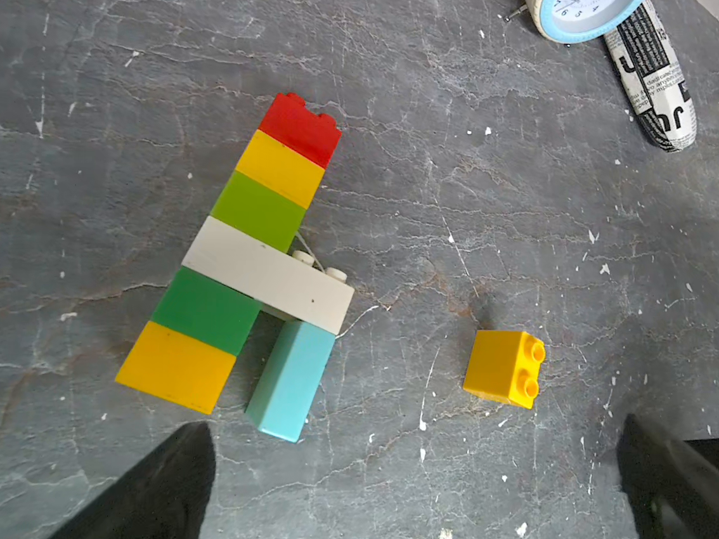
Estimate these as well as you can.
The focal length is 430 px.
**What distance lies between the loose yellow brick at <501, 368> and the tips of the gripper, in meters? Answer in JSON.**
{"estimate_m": 0.129}

